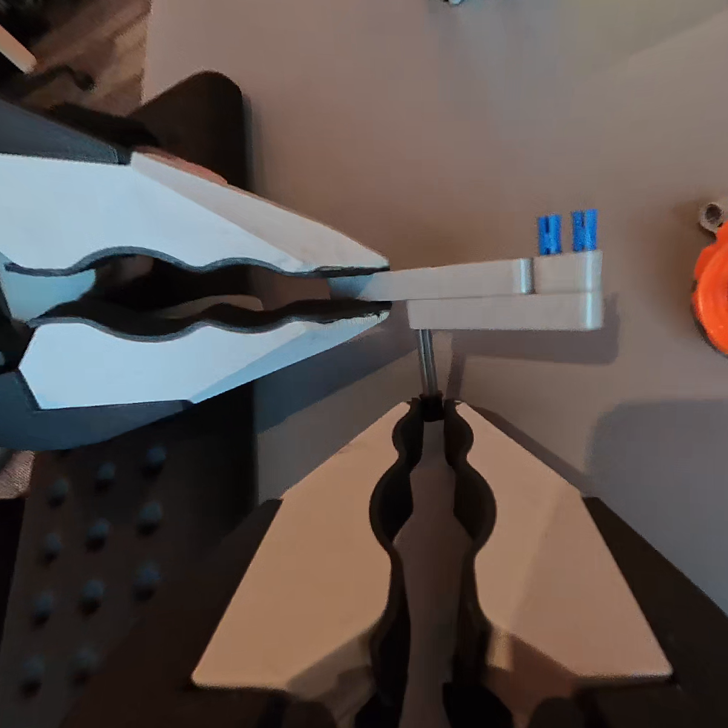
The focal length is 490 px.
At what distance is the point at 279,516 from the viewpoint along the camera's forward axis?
0.09m

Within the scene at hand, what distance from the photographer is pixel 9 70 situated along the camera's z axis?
2927 mm

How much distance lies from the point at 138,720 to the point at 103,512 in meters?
0.14

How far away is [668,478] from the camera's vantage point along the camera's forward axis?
116mm

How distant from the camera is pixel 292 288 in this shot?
0.22m

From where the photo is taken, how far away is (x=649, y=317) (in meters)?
0.14

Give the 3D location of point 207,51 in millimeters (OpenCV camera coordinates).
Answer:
(-88, -182, 354)

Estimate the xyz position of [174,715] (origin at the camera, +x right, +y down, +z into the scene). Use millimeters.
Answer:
(-23, 44, 58)

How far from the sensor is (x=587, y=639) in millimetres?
59

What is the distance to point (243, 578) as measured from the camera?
78 millimetres

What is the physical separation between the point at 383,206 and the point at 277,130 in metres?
0.09

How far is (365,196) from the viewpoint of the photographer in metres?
0.23

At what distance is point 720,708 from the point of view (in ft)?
0.15

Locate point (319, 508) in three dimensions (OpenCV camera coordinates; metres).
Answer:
(-0.008, 0.028, 0.092)
